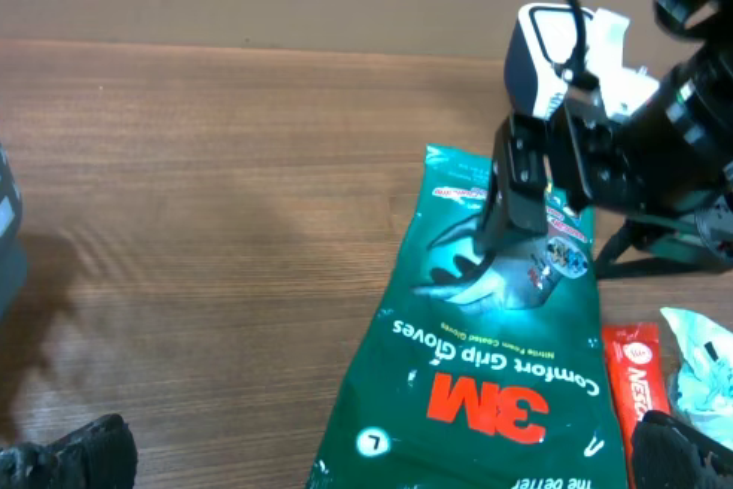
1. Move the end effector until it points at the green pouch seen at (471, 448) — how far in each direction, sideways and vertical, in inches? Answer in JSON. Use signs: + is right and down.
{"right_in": 2, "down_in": 4}
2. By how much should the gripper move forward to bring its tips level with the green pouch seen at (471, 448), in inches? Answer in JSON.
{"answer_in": 4}
